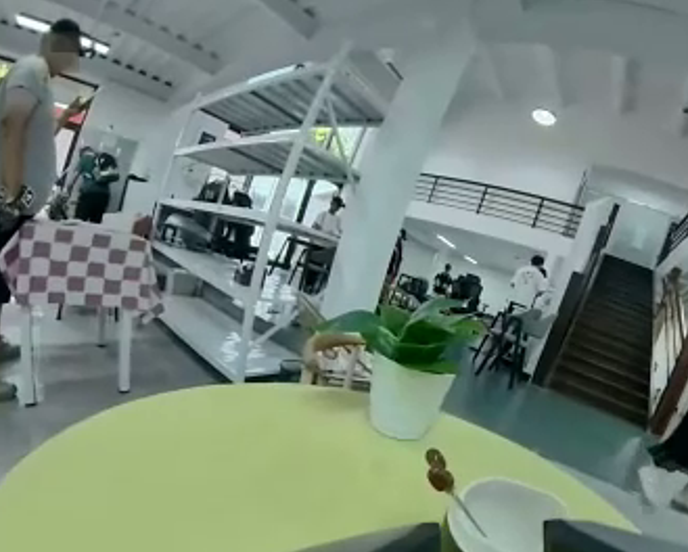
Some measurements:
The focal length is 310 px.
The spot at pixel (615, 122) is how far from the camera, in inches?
173.2
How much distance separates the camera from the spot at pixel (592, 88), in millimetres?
4272
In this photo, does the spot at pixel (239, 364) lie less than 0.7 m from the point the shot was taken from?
No
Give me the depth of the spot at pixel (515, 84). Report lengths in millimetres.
5309
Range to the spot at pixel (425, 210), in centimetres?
686.3
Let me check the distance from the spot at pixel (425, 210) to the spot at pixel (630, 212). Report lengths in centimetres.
416.5
